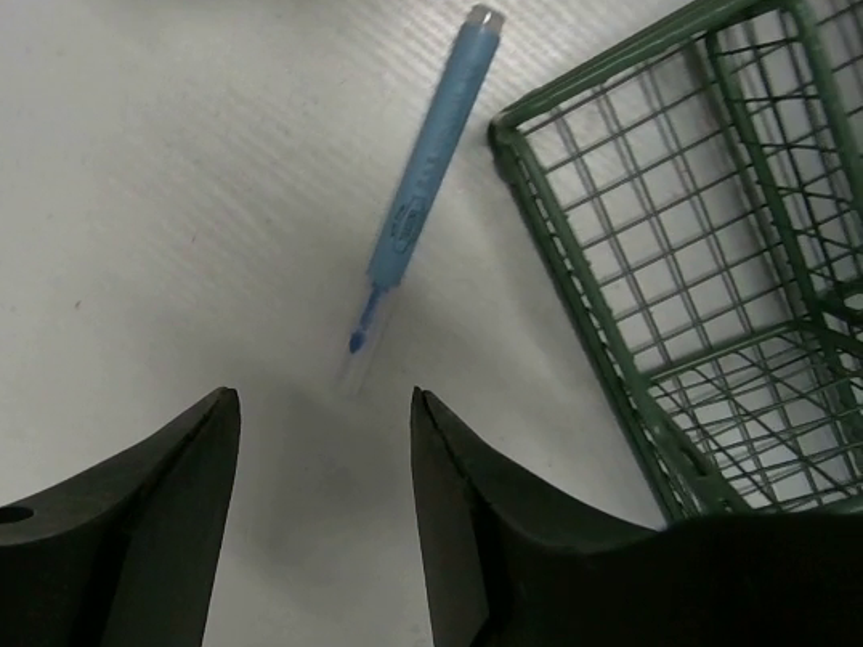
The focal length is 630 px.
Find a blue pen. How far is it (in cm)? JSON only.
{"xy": [422, 182], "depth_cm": 18.7}
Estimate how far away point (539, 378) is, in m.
0.205
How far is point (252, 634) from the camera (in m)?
0.246
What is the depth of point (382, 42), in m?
0.180
